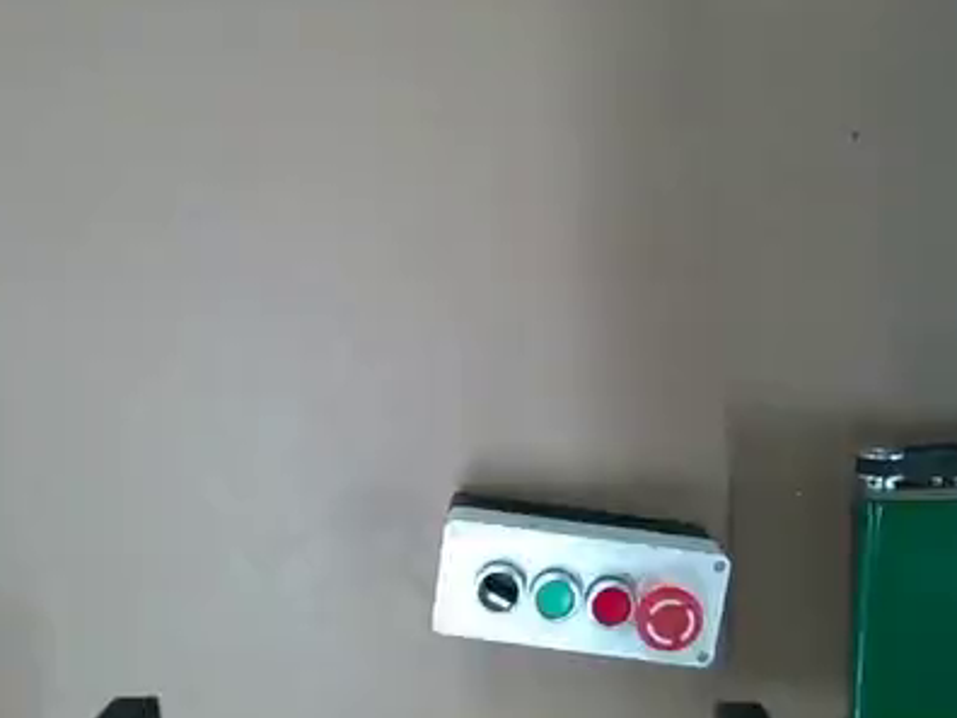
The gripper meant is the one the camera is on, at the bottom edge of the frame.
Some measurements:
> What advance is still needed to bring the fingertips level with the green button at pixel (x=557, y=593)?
38.1 cm.
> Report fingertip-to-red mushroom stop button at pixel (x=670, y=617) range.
40.4 cm.
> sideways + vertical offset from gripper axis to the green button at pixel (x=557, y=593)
3.8 cm to the right; 10.4 cm down.
